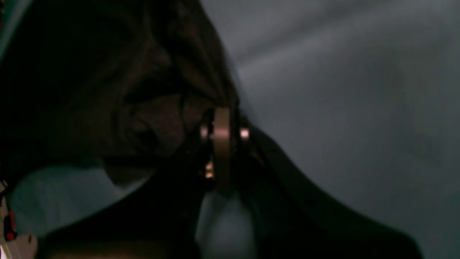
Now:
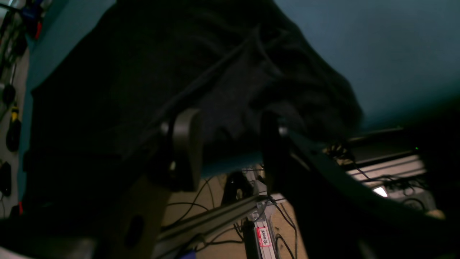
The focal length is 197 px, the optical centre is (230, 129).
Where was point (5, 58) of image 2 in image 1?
out of view
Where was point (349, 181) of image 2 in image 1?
on the gripper
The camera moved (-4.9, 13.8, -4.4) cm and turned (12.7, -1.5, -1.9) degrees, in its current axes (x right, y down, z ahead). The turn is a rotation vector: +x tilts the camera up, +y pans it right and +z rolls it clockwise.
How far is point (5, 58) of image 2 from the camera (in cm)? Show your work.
In image 1: out of view, so can't triangulate
Depth ≈ 73.0 cm
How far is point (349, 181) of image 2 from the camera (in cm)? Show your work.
In image 1: it moves with the camera, so can't triangulate
Depth ≈ 6.0 cm
